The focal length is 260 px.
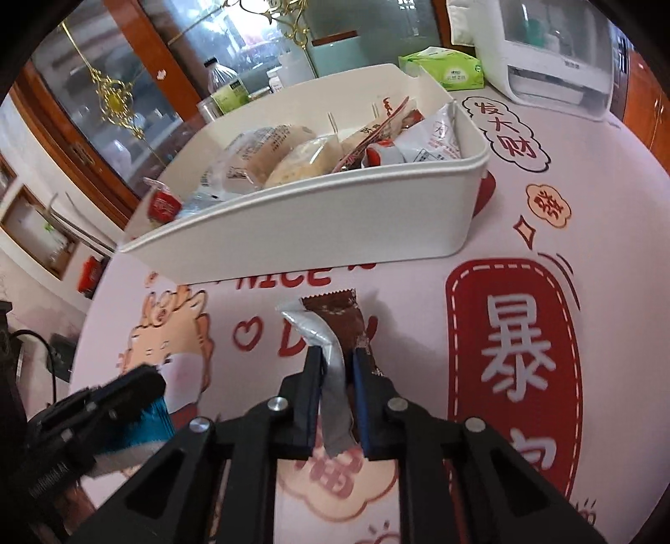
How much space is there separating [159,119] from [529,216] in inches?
76.18

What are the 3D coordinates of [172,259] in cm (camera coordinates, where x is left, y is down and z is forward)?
(14.6, -2.5, 19.5)

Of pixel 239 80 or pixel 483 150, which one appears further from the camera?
pixel 239 80

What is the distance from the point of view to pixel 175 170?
254 millimetres

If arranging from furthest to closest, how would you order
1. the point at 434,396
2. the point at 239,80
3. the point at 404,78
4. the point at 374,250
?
the point at 239,80, the point at 404,78, the point at 374,250, the point at 434,396

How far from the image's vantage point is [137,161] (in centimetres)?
98.5

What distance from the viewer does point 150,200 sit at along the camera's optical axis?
0.679 ft

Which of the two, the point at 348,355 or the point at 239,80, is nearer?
the point at 348,355

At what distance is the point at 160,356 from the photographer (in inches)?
8.43

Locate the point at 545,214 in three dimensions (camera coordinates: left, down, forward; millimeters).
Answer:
(-181, -64, 159)

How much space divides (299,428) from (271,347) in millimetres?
116

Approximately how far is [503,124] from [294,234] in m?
0.318

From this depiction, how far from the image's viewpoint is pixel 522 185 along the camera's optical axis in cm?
18.0

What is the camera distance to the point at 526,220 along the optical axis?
0.164 meters

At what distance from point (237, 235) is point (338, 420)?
12.9 cm

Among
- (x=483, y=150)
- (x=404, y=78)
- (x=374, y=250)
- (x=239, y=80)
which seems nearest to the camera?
(x=483, y=150)

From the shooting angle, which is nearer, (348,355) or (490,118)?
(348,355)

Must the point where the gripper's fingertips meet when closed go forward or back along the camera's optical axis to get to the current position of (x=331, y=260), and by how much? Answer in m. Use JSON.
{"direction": "forward", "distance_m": 0.055}

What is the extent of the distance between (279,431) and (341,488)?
9.2 centimetres

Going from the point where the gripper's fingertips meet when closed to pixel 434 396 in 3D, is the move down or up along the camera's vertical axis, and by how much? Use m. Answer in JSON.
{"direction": "down", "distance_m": 0.027}

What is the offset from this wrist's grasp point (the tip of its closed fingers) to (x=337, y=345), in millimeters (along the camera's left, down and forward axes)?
(0, -10, -14)

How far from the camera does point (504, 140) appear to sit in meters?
0.215

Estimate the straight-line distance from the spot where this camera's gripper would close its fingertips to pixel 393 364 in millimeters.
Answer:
41

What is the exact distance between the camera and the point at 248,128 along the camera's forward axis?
0.992ft

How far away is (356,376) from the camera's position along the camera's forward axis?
9.9 cm

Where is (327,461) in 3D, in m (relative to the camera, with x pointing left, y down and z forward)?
(0.005, 0.106, 0.130)

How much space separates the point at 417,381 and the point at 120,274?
0.496 metres
